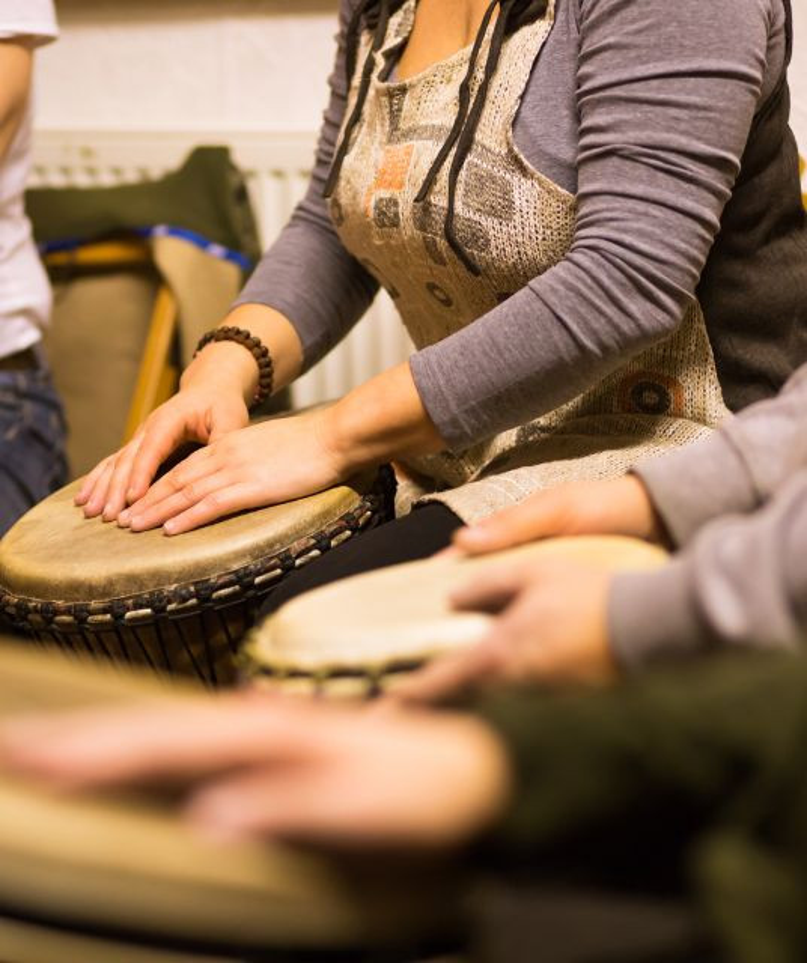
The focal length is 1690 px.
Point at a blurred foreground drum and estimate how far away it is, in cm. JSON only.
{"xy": [401, 617], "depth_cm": 101.0}
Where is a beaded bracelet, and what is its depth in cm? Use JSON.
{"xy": [255, 352], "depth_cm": 148.6}
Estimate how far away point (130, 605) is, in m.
1.233
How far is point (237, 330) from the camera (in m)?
1.498
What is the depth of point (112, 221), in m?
1.974
